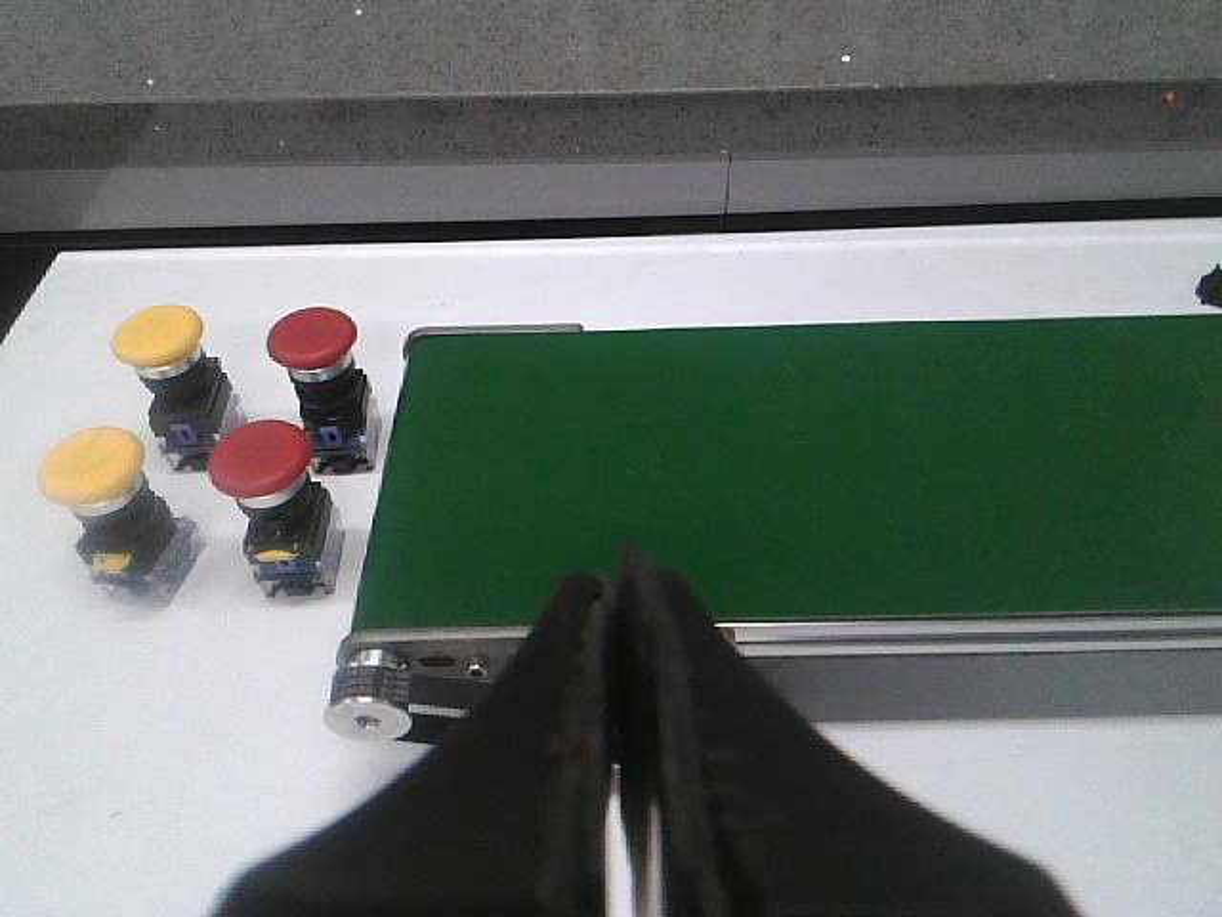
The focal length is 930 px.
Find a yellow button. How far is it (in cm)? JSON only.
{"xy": [96, 463], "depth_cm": 36.1}
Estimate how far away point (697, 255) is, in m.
0.568
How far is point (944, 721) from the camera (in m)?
0.360
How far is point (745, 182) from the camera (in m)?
0.563
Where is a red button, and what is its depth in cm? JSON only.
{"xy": [260, 457], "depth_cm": 36.1}
